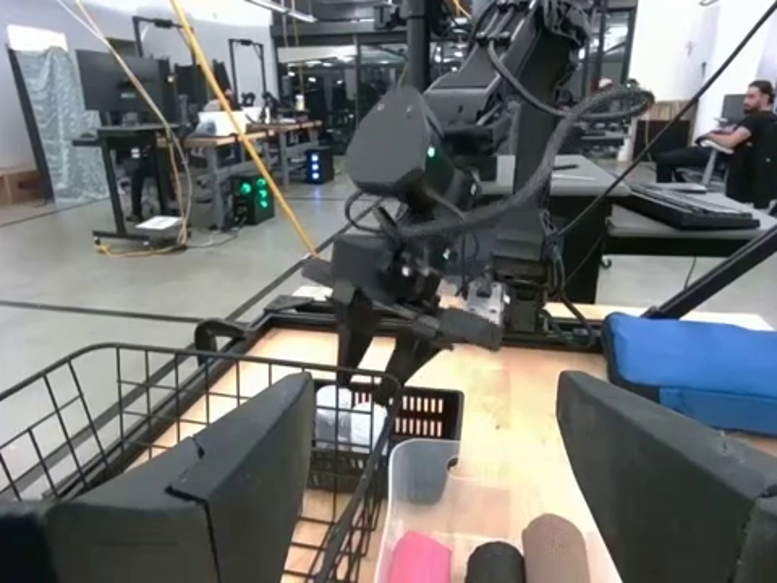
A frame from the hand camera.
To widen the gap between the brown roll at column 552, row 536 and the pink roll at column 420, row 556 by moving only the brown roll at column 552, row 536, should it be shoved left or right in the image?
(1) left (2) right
2
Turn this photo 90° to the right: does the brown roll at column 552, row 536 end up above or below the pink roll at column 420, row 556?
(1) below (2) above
1
